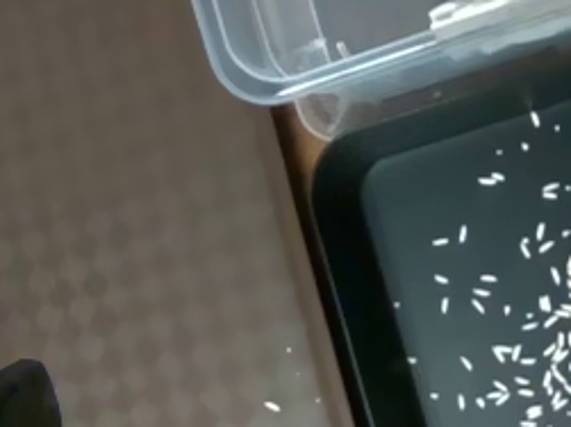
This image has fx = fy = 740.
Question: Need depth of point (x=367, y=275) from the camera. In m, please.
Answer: 0.307 m

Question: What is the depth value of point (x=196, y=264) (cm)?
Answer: 33.9 cm

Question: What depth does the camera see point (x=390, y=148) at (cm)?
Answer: 30.5 cm

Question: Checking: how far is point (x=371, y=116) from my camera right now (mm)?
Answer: 306 mm

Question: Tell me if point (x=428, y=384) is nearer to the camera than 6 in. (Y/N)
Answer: N

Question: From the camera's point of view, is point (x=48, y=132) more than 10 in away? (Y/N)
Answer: Y

